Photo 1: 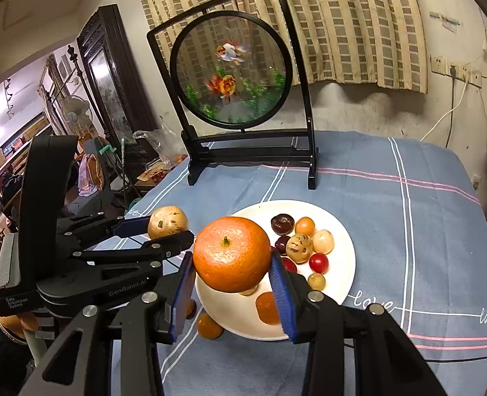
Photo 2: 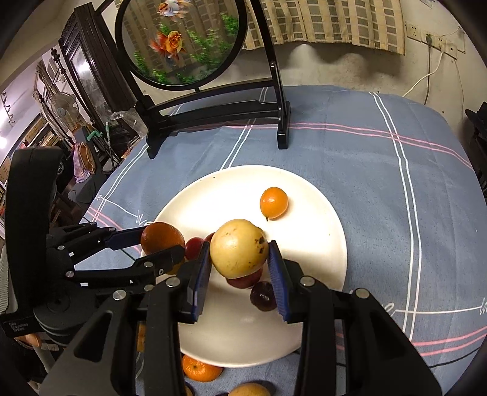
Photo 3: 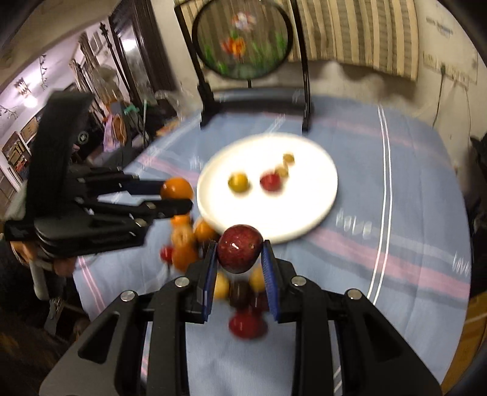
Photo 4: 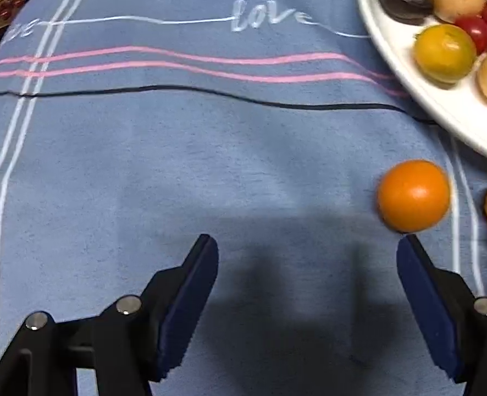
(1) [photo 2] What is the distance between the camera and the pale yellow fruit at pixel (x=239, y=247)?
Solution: Estimated at 98 millimeters.
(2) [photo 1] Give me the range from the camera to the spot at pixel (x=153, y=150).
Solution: Approximately 1482 millimeters.
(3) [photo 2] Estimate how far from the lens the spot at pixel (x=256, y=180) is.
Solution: Depth: 263 millimeters.
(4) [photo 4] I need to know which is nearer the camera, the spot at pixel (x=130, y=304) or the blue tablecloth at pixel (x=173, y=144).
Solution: The spot at pixel (x=130, y=304) is the nearer one.
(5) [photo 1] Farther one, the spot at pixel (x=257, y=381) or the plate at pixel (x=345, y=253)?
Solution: The plate at pixel (x=345, y=253) sits farther back.
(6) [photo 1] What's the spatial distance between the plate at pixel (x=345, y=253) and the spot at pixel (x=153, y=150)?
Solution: approx 1533 millimeters
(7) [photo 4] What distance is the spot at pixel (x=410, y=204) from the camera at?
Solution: About 146 millimeters.
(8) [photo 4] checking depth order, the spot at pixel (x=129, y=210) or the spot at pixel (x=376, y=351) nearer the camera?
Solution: That's the spot at pixel (x=376, y=351).
